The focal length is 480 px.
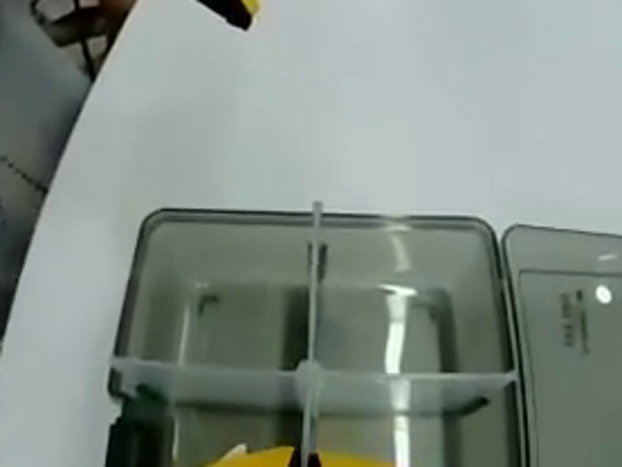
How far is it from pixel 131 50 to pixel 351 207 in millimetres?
185

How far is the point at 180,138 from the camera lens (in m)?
0.23

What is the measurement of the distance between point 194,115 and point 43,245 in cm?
10.3

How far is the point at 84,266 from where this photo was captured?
7.71 inches

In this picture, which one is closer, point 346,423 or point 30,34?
point 346,423

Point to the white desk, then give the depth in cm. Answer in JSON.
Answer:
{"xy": [528, 30], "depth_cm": 28.6}

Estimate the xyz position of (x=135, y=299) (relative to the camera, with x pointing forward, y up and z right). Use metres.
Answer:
(0.139, -0.020, -0.054)

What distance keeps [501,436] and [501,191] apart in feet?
0.40

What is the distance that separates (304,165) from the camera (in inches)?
8.76

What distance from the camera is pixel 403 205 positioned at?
0.689 feet

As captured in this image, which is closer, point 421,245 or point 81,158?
point 421,245

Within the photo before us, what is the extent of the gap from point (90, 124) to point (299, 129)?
0.12m

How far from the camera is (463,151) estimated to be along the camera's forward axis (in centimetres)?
22.7

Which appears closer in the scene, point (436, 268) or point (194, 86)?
point (436, 268)

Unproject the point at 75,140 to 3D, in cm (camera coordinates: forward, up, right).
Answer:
(23.6, 5.2, -13.0)

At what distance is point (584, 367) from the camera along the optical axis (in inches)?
5.56

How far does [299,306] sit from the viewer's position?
0.18 metres

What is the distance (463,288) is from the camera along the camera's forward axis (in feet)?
0.54
